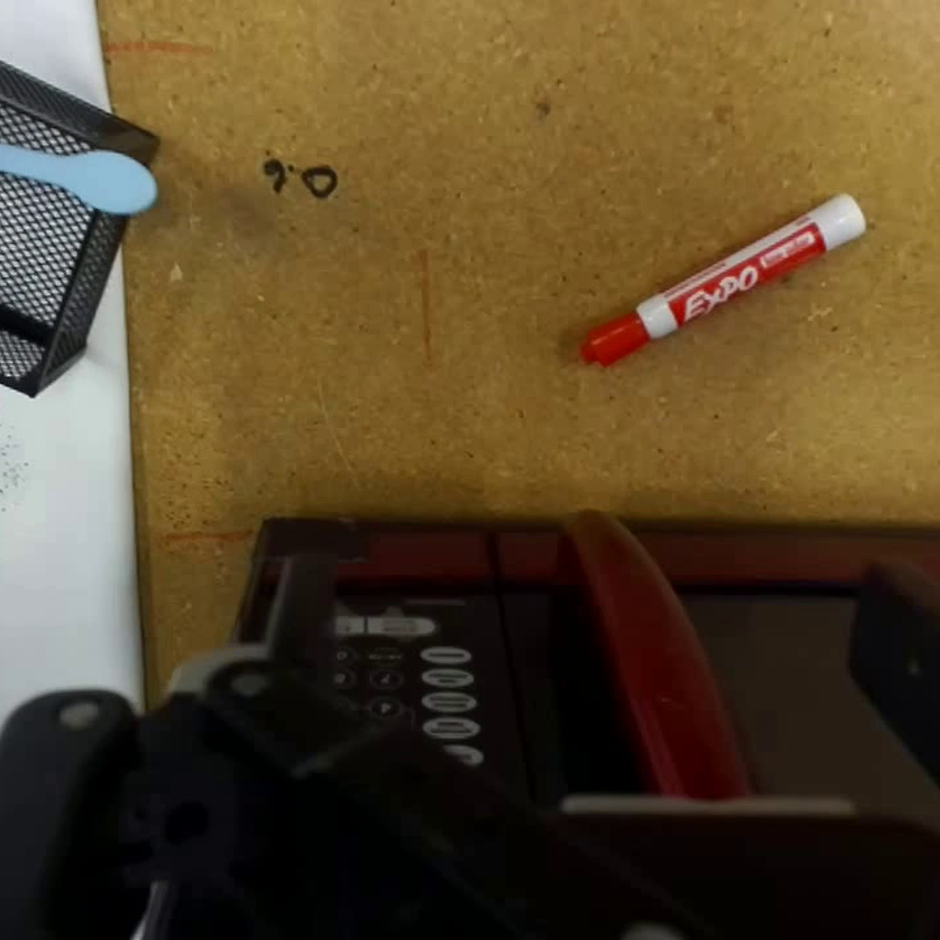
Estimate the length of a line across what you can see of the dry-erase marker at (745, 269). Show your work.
Actual span: about 12.2 cm
Opposite edges: (581, 354), (861, 210)
Span in the image = sqrt((861 - 581)^2 + (354 - 210)^2) = 315 px
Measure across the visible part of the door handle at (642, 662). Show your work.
Actual span: about 2.7 cm
Opposite edges: (611, 673), (700, 642)
Span in the image = sqrt((700 - 611)^2 + (673 - 642)^2) = 94 px
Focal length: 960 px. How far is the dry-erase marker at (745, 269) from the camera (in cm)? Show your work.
Depth = focal length * actual span / span in the image = 960 * 12.2 / 315 = 37.2 cm
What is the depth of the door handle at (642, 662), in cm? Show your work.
Depth = focal length * actual span / span in the image = 960 * 2.7 / 94 = 27.6 cm
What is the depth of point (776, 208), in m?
0.394
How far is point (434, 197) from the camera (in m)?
0.392
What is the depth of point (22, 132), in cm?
35.7
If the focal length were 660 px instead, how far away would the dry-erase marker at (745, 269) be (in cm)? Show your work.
Depth = focal length * actual span / span in the image = 660 * 12.2 / 315 = 25.6 cm
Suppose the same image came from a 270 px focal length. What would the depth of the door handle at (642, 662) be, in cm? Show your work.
Depth = focal length * actual span / span in the image = 270 * 2.7 / 94 = 7.8 cm
